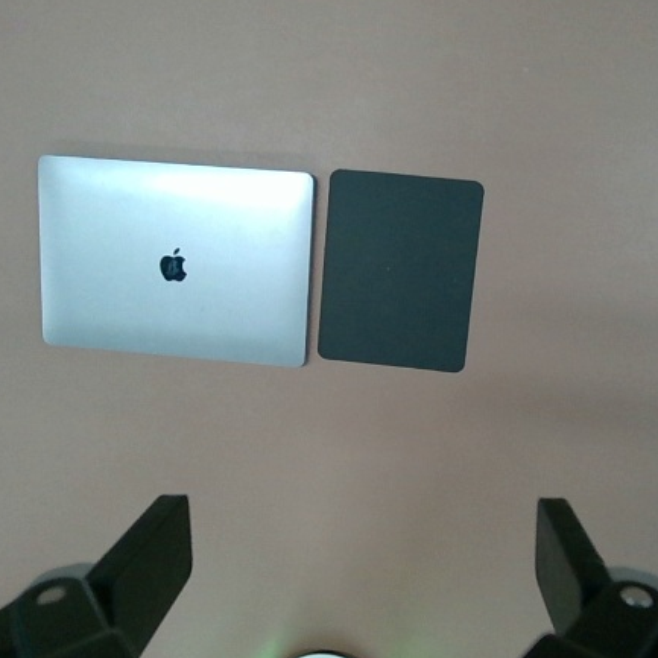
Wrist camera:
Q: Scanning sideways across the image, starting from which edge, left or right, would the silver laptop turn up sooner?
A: left
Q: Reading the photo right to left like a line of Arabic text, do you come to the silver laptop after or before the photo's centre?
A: after
